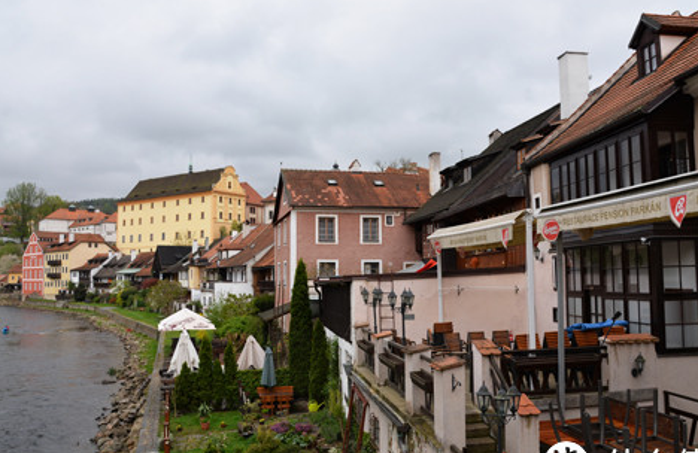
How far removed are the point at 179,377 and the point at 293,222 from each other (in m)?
10.7

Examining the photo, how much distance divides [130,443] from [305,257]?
12457 mm

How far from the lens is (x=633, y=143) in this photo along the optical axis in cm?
1152

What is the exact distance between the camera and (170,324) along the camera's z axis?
2531 cm

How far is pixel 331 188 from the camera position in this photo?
30276 millimetres

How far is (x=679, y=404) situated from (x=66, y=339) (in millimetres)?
51578

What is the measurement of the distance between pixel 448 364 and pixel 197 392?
14642 mm

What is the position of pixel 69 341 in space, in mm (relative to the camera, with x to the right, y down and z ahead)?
(-23981, 9896, 49250)

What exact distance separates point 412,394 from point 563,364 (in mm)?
2415

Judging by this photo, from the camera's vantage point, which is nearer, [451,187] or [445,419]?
[445,419]

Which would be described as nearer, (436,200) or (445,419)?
(445,419)

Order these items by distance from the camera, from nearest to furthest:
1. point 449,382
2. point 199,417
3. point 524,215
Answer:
point 449,382 < point 524,215 < point 199,417

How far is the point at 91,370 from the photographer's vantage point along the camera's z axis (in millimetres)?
36292

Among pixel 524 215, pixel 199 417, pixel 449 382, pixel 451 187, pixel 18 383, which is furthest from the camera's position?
pixel 18 383

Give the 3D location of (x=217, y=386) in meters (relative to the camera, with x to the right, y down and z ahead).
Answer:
(-4.67, 5.66, 20.34)

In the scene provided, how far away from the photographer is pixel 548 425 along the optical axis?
27.5ft

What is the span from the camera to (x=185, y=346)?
2422 cm

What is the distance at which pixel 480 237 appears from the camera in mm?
11273

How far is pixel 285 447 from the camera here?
13857 millimetres

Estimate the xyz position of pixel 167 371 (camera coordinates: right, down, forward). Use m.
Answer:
(-7.66, 6.14, 24.31)

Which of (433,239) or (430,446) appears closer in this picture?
(430,446)

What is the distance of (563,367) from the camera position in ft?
27.3

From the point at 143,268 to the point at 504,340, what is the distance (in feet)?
238
